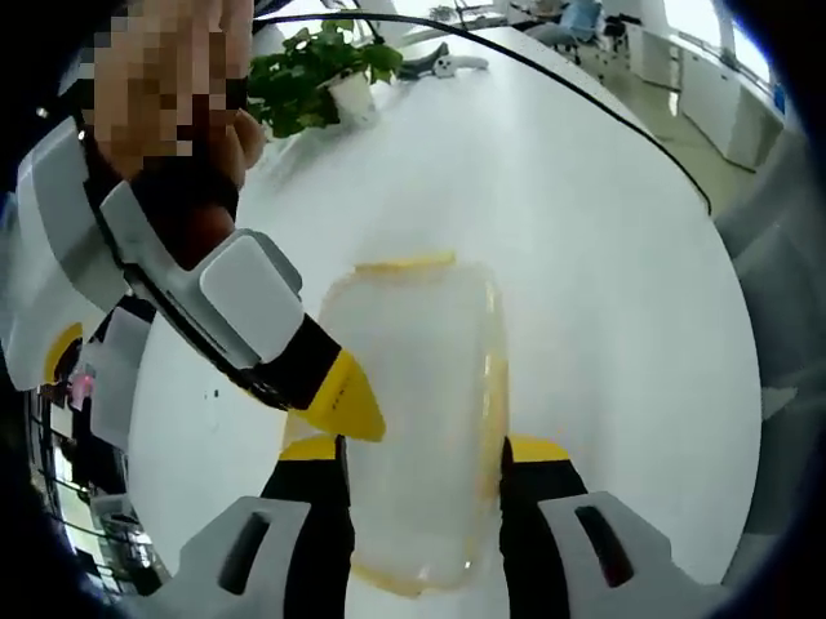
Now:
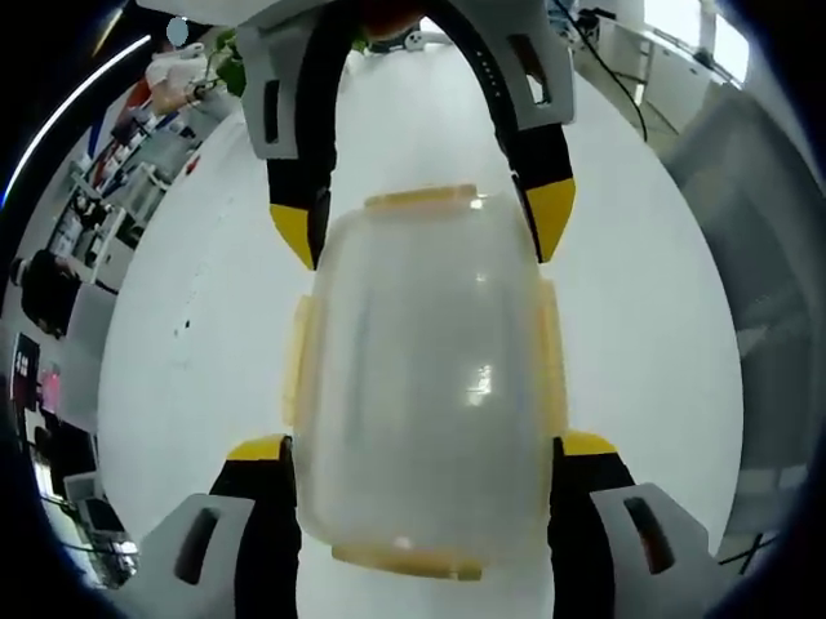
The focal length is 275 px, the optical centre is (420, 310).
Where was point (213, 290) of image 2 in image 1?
hidden
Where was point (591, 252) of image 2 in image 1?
[628, 384]
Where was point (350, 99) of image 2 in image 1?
[375, 144]
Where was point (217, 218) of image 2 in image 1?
hidden
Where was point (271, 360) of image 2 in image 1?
hidden
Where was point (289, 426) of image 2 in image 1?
hidden
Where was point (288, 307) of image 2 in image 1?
hidden
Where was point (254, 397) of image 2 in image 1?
hidden
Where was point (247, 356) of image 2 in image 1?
[273, 447]
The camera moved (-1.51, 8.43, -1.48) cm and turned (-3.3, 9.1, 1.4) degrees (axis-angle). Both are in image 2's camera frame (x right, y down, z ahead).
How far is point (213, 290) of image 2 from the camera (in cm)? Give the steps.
Match in image 1: hidden, so can't triangulate
Estimated depth ≈ 26.1 cm
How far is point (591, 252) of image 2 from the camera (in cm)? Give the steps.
Match in image 1: (628, 384)
Lens distortion: too large to triangulate
Estimated depth ≈ 18.1 cm
